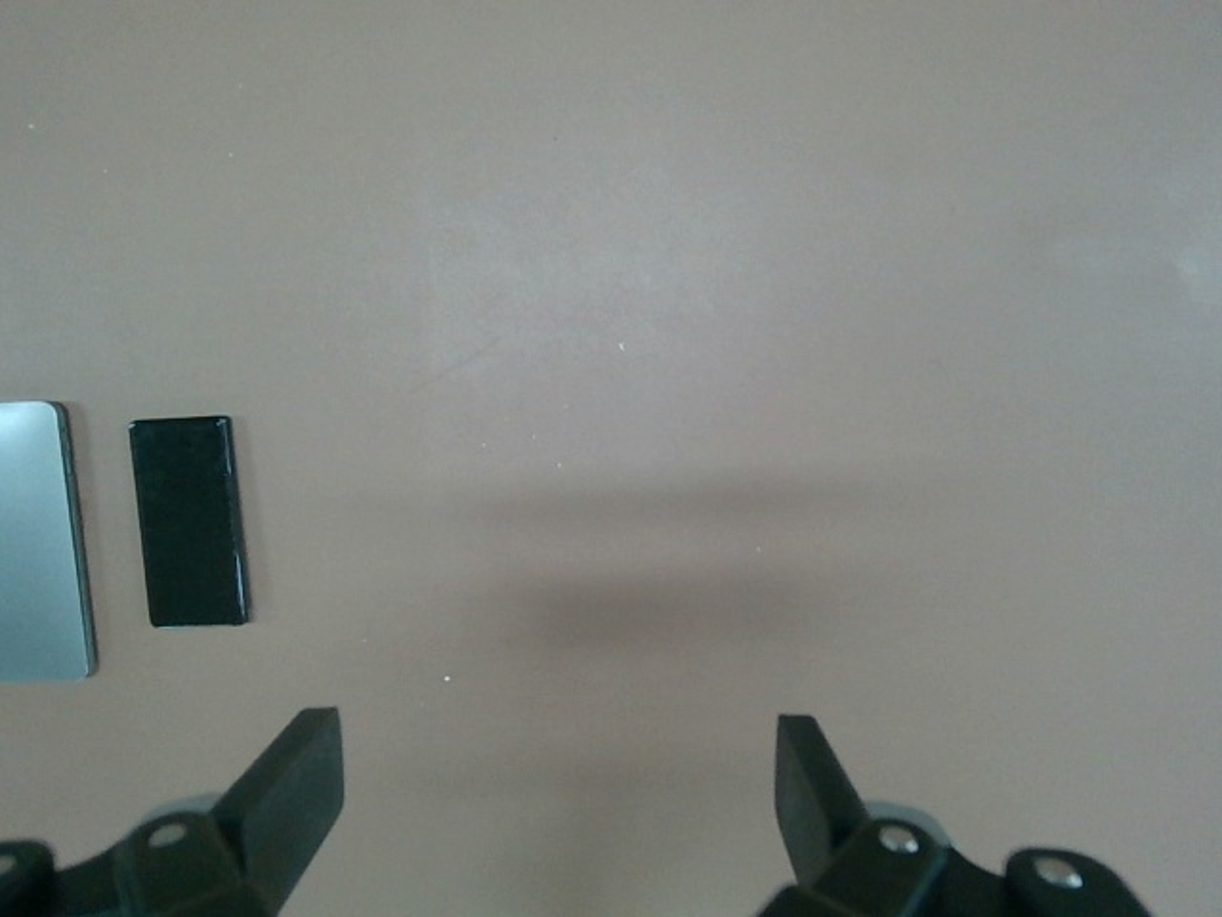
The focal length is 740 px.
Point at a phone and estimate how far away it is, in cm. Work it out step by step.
Position in the image: (184, 467)
Edges: (179, 419), (201, 623)
Span in pixels = √((201 − 179)² + (623 − 419)²) = 205 px
Physical span ≈ 15.3 cm
Depth = focal length × physical span / span in pixels = 740 × 15.3 / 205 = 55.2 cm
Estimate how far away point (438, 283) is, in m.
0.530
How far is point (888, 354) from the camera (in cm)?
53.6
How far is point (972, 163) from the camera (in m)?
0.519
